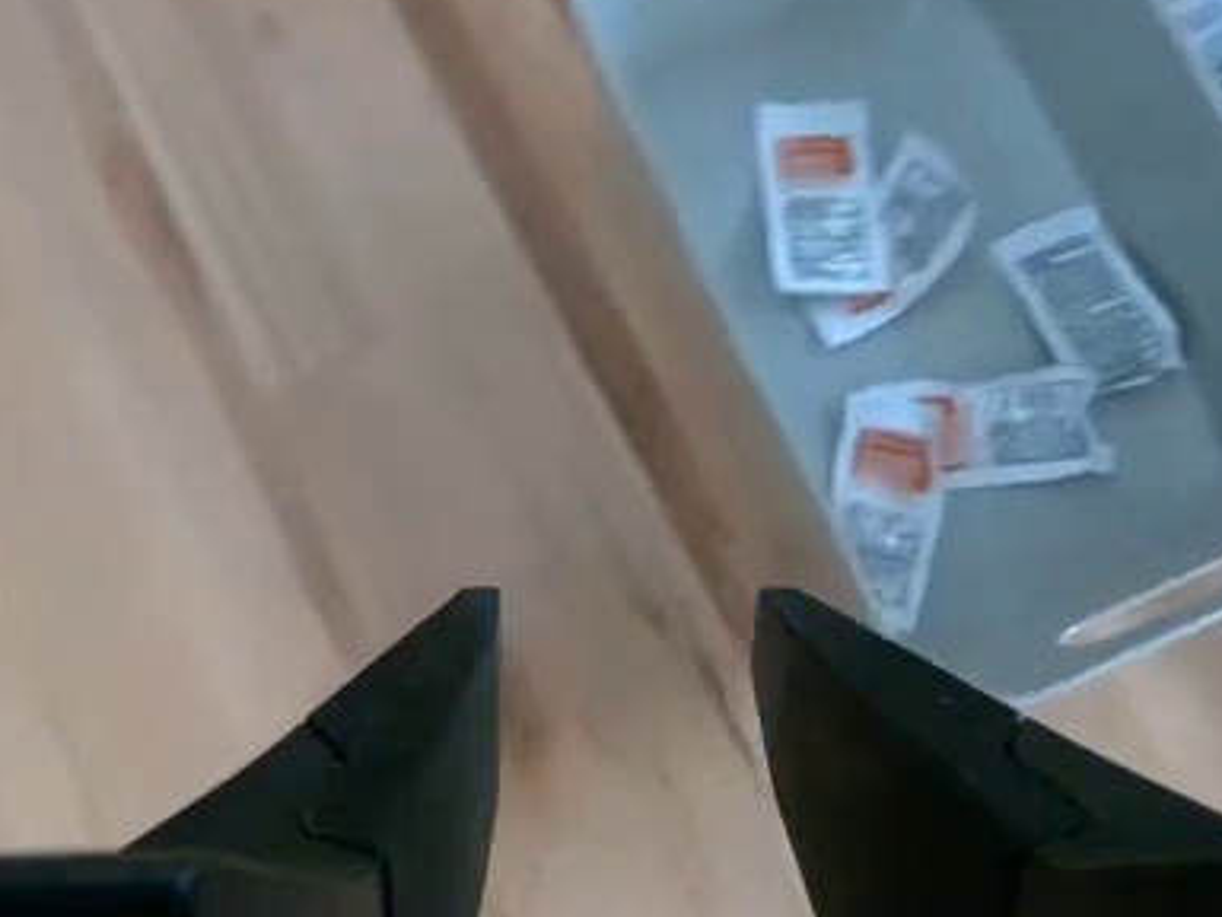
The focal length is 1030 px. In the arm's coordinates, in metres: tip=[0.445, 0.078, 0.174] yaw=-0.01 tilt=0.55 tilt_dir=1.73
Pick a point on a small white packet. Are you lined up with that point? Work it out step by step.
Small white packet: at (1093, 307)
Spot straight below the gripper: (650, 636)
Offset right in the picture ~ 0.124 m
Offset up in the picture ~ 0.090 m
Picture right, in the arm's axes = (cos(yaw), sin(yaw)) = (cos(-0.01), sin(-0.01)) = (1.000, -0.010)
Picture up, in the arm's axes = (-sin(yaw), cos(yaw)) = (0.010, 1.000)
Move = offset right * picture right + offset up * picture up = 0.124 * (1.000, -0.010) + 0.090 * (0.010, 1.000) = (0.125, 0.089) m
Goal = tip + move = (0.445, 0.078) + (0.125, 0.089) = (0.570, 0.167) m
Length of the move = sqrt(0.125**2 + 0.089**2) = 0.153 m
Lined up (within 0.02 m)? 0.153 >= 0.02, so no
